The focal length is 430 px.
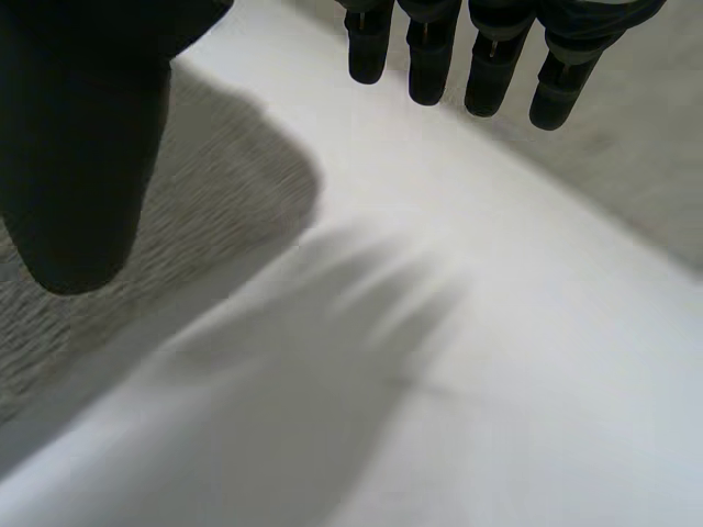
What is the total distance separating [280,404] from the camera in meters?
0.17

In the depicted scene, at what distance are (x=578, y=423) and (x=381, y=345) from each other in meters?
0.12

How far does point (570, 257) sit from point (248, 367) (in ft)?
1.16

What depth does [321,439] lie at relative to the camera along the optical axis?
0.17m

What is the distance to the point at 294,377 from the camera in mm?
184

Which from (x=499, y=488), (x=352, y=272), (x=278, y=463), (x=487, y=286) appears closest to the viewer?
(x=278, y=463)

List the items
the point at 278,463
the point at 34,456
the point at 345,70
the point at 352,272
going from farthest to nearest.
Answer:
the point at 345,70
the point at 352,272
the point at 278,463
the point at 34,456

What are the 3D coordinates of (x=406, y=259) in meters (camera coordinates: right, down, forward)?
(0.040, 0.000, 0.290)

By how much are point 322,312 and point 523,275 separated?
0.653 ft

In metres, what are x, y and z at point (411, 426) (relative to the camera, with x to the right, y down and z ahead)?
(0.028, 0.073, 0.189)

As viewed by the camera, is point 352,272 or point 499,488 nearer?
point 499,488

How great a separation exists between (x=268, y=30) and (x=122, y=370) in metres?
0.54

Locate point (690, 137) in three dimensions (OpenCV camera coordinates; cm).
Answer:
(41.1, -14.7, 51.4)

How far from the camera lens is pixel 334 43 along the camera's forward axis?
687 millimetres

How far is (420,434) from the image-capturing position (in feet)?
0.62

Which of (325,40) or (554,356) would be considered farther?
(325,40)

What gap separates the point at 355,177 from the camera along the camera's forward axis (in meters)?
0.35

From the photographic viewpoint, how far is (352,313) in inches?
8.96

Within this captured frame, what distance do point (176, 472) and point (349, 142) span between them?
318mm

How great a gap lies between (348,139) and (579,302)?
243mm

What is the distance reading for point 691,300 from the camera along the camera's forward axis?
48.1cm

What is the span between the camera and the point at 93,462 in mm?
133

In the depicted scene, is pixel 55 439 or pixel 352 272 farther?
pixel 352 272
